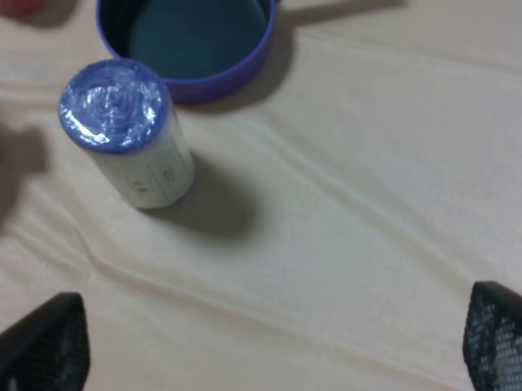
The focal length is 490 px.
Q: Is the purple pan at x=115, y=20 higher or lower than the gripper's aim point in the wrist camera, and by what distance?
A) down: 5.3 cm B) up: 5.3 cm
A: B
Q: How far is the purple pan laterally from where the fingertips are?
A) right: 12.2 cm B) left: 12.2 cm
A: B
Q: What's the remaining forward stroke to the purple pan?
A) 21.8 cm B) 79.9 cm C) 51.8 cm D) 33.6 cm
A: D
